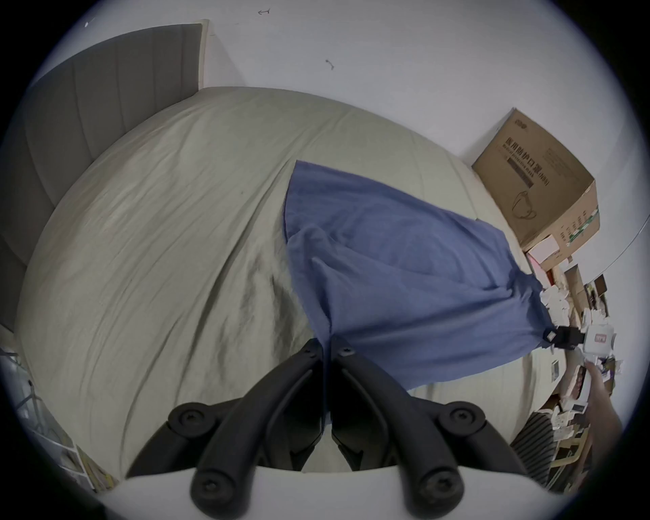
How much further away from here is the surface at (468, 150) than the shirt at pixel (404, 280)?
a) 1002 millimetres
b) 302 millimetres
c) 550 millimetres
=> c
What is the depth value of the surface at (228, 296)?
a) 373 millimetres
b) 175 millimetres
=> b
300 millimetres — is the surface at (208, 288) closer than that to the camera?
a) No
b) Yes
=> b
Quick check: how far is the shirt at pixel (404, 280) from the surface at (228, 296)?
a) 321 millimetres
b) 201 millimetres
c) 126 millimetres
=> b
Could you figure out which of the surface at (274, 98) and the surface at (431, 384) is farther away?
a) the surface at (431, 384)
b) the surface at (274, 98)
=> b
